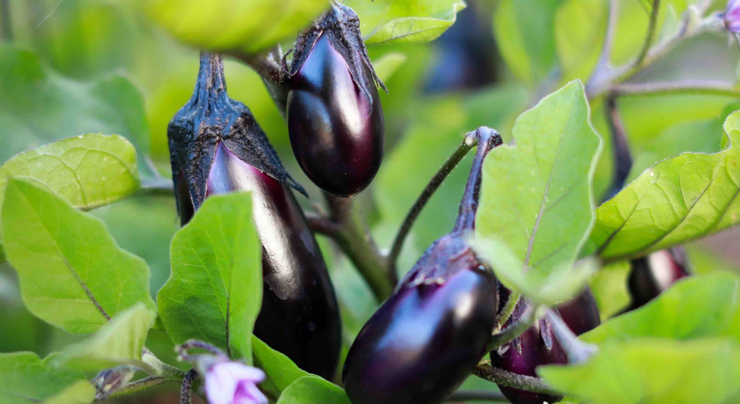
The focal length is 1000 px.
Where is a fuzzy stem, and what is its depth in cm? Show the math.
Location: (426, 196)
Edges: (387, 260), (467, 137)
Apparent span = sqrt((467 - 387)^2 + (260 - 137)^2) = 147 px
Physical span: about 6.3 cm
Distance = focal length * physical span / apparent span = 1000 * 6.3 / 147 = 42.9 cm
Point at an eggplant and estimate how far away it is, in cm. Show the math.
Location: (278, 217)
Edges: (200, 58), (331, 375)
Apparent span = sqrt((331 - 200)^2 + (375 - 58)^2) = 343 px
Physical span: about 13.7 cm
Distance = focal length * physical span / apparent span = 1000 * 13.7 / 343 = 39.9 cm
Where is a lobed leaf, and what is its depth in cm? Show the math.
Location: (542, 194)
Edges: (531, 296), (560, 90)
Apparent span = sqrt((560 - 531)^2 + (296 - 90)^2) = 208 px
Physical span: about 7.5 cm
Distance = focal length * physical span / apparent span = 1000 * 7.5 / 208 = 36.1 cm
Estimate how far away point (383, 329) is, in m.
0.356
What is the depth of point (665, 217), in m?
0.419
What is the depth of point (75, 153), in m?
0.420
